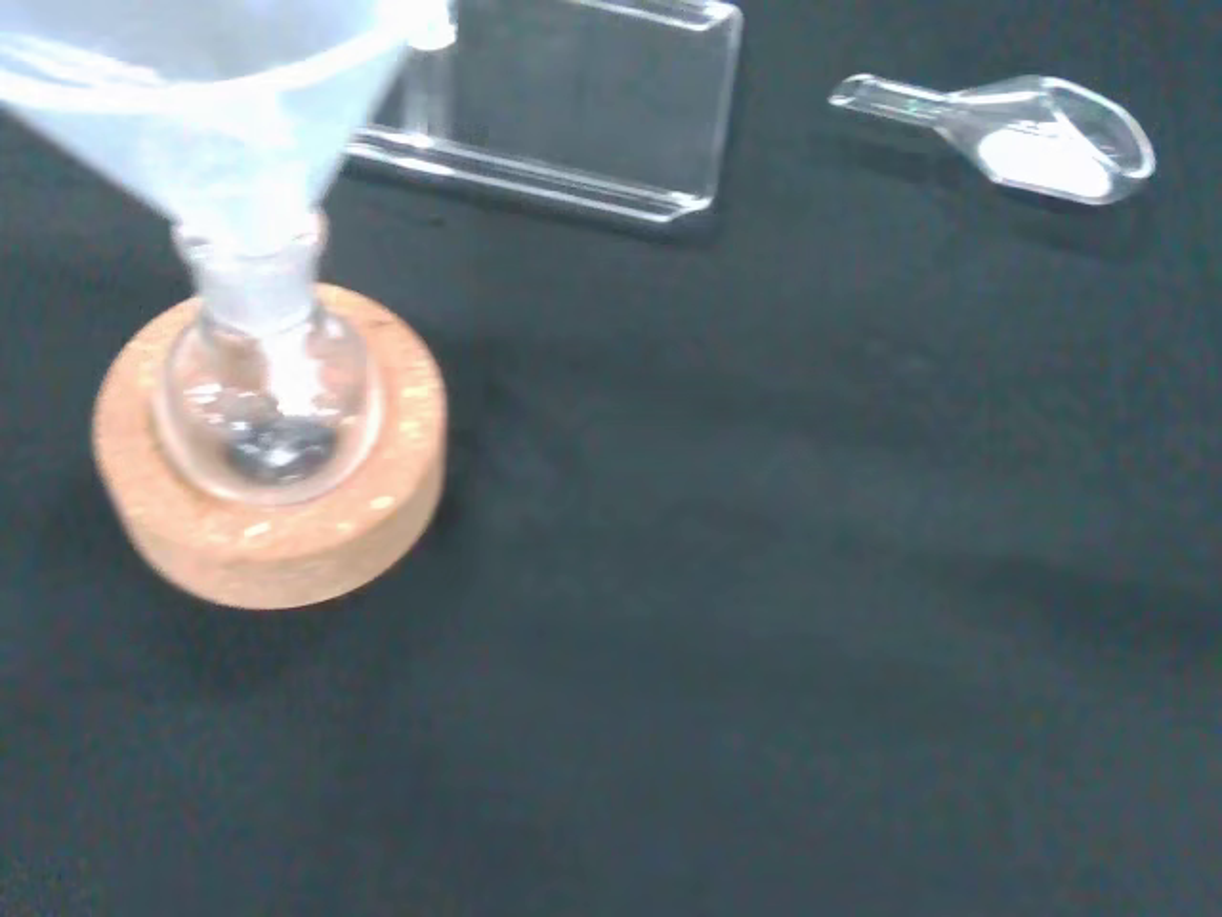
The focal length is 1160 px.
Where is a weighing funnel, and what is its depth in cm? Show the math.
Location: (1011, 136)
Edges: (838, 84), (1155, 163)
Apparent span = √((1155 − 838)² + (163 − 84)²) = 327 px
Real span ≈ 11.1 cm
Depth = focal length × real span / apparent span = 1160 × 11.1 / 327 = 39.4 cm
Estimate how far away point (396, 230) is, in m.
0.353
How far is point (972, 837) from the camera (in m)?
0.280
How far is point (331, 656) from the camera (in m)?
0.284
